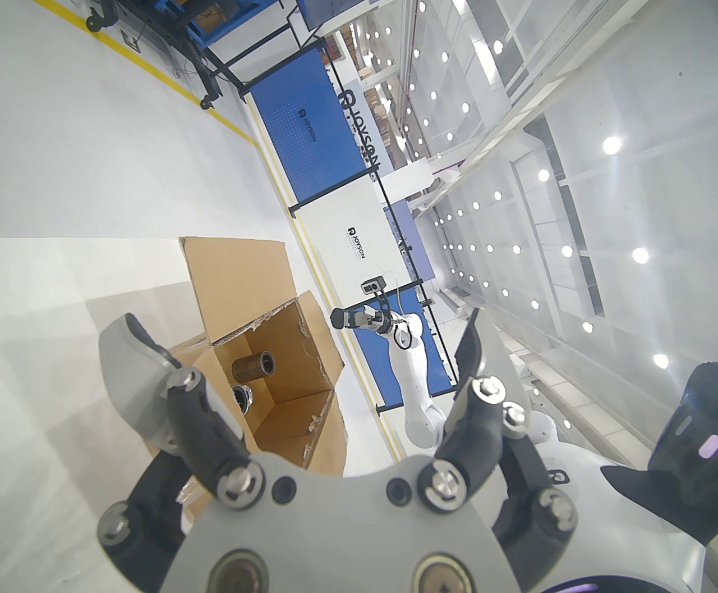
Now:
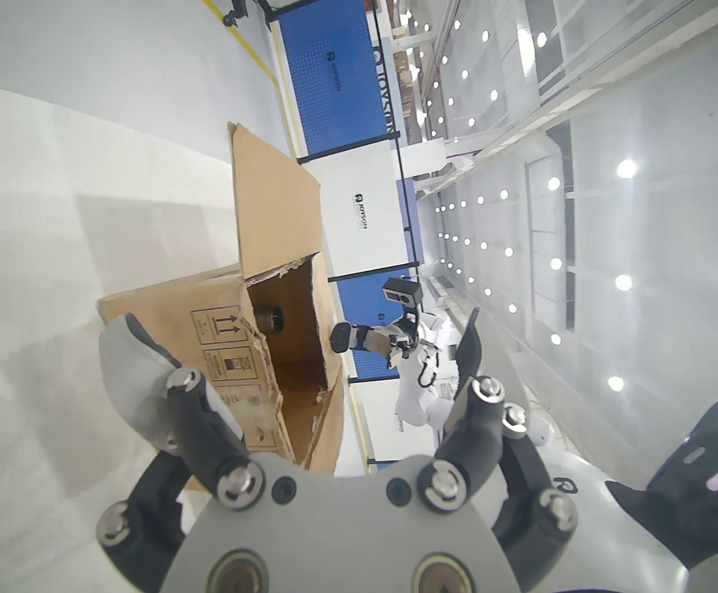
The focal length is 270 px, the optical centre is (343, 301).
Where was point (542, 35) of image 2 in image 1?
[497, 42]
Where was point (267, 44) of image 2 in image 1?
[244, 115]
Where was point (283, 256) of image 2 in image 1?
[250, 315]
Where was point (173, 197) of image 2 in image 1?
[165, 281]
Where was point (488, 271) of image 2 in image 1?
[501, 272]
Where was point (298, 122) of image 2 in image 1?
[286, 175]
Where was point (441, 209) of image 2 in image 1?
[439, 222]
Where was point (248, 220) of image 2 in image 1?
[207, 299]
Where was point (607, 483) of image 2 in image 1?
[602, 468]
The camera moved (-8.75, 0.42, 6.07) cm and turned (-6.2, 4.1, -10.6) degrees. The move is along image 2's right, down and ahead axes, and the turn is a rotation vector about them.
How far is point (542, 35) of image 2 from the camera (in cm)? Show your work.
Same point in image 1: (497, 42)
Lens distortion: too large to triangulate
Estimated depth ≈ 373.2 cm
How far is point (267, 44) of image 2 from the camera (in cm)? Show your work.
Same point in image 1: (244, 115)
Lens distortion: too large to triangulate
Estimated depth ≈ 259.6 cm
